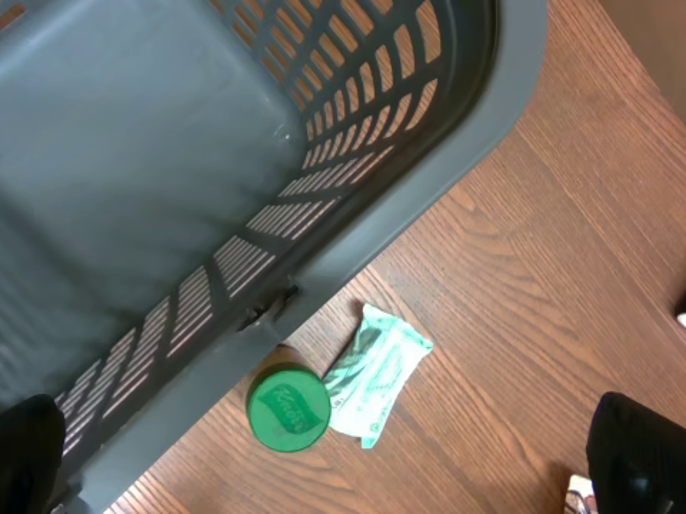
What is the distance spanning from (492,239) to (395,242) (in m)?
0.106

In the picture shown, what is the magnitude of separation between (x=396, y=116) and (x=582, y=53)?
0.358 metres

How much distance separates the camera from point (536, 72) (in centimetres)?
18.1

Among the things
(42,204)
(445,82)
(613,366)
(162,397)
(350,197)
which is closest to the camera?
(162,397)

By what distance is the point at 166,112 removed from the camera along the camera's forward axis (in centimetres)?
40.0

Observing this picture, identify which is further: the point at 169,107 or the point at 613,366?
the point at 613,366

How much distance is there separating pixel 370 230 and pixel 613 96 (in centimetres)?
48.5

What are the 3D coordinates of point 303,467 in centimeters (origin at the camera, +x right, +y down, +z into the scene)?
(-3.9, 20.5, 44.8)

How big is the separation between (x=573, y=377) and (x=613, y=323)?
0.249ft

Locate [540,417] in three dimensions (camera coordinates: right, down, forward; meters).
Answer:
(0.212, 0.173, 0.511)

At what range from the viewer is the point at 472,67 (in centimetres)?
18.9

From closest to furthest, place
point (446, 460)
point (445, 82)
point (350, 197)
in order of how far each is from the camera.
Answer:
point (350, 197) < point (445, 82) < point (446, 460)

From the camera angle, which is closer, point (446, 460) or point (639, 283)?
point (446, 460)

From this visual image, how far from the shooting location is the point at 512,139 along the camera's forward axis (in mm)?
495

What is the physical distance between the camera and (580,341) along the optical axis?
52.0 centimetres

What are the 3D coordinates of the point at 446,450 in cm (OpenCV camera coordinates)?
(10.6, 20.0, 48.4)

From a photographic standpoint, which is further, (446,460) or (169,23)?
(446,460)

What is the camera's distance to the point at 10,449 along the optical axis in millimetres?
70

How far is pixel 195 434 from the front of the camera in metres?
0.422

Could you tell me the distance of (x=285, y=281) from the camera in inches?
6.50

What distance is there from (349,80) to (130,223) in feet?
0.744

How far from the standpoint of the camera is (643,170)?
534 mm

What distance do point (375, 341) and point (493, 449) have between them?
18.7cm
